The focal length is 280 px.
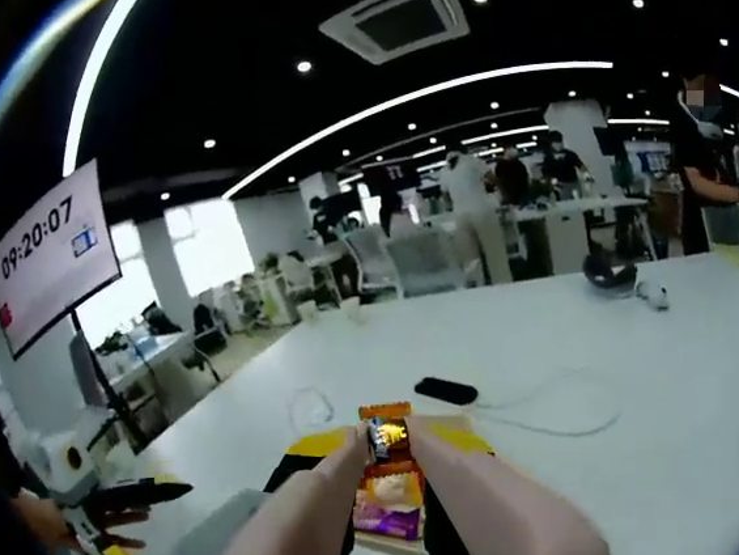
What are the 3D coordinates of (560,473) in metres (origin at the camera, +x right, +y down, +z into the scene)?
(0.211, 0.216, 0.195)

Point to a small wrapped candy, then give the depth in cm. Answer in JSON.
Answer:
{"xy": [381, 436], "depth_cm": 10.3}

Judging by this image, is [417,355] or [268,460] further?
[417,355]

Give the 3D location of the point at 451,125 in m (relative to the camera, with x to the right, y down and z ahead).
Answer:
(1.638, -3.211, 4.970)

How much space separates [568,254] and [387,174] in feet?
6.376

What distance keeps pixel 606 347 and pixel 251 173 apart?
213.91 inches

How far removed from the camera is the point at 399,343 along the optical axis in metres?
0.663

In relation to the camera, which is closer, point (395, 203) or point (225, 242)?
point (395, 203)

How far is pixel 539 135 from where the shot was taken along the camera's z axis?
182.00 inches

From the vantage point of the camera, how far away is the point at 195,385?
6.025ft

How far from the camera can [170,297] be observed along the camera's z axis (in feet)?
12.810

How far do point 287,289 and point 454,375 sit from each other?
3.518 meters

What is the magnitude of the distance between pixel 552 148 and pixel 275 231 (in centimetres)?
556.8

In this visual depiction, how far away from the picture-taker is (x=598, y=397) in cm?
26.6

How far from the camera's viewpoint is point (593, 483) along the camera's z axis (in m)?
0.157

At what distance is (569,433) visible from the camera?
0.240 metres

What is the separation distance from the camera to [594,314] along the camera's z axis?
457 millimetres
